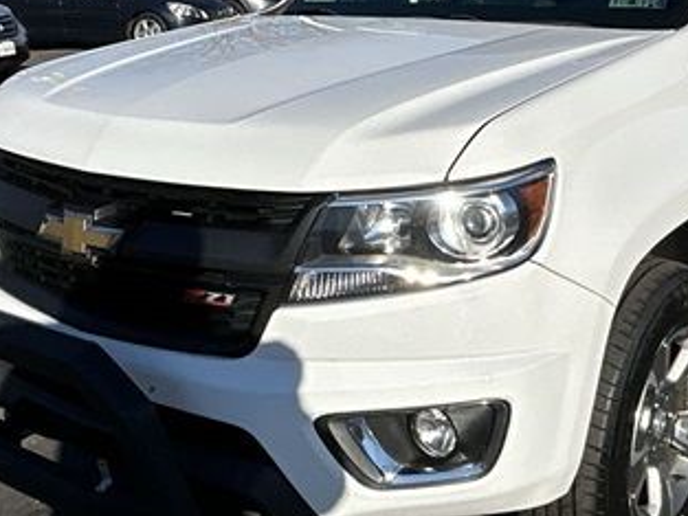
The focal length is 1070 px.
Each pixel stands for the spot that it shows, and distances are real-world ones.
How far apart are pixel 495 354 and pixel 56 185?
1117 mm

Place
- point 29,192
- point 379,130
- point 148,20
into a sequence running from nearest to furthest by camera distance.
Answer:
1. point 379,130
2. point 29,192
3. point 148,20

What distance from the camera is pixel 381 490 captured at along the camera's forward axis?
2.20 metres

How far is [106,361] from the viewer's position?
7.49 feet

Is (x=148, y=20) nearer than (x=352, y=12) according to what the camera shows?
No

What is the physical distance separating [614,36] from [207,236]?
1295mm

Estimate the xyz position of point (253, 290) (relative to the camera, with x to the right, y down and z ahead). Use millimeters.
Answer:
(-179, 65, 2189)

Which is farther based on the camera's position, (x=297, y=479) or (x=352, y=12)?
(x=352, y=12)

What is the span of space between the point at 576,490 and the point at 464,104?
0.89 m

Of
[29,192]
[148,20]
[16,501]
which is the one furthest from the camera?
[148,20]

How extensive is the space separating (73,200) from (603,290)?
1196 mm

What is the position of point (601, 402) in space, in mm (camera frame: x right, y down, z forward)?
(559, 316, 2304)

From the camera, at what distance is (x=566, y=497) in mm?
2381

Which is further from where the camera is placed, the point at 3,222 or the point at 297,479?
the point at 3,222

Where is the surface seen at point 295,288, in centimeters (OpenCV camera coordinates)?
(-9, 6, 214)

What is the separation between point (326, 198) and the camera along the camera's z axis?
212 centimetres

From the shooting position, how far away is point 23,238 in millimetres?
2631

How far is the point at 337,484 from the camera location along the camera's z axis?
7.20 feet

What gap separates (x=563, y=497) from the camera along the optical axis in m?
2.38

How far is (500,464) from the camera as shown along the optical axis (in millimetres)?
2169

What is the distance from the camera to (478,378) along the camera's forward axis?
2.10 meters

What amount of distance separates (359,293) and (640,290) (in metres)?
0.71

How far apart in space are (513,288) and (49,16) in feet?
53.6
